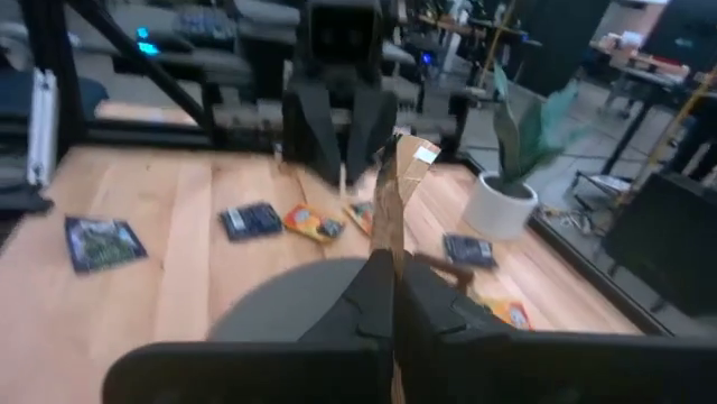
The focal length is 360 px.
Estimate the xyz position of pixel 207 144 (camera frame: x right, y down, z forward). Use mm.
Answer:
(-250, -102, 614)

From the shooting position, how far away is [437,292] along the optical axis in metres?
0.077

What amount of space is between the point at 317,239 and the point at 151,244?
19.6cm

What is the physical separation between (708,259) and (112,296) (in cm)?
244.4

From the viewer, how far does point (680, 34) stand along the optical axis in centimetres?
248.4

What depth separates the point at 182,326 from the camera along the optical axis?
33.7 cm

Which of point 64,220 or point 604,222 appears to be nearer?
point 64,220

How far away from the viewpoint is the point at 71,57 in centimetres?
49.7

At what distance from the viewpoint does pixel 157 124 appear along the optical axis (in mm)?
623

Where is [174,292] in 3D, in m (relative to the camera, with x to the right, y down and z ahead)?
(-0.185, 0.089, 0.368)

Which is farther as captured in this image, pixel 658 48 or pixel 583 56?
pixel 583 56

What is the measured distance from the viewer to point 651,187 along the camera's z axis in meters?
1.999

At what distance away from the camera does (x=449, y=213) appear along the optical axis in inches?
24.43

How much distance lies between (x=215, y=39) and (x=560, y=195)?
2.772m

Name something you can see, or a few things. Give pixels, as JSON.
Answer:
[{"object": "pale beige sachet", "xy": [394, 191]}]

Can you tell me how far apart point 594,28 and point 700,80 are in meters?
2.382

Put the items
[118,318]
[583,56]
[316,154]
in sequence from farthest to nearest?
[583,56], [118,318], [316,154]

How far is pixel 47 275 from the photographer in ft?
1.154
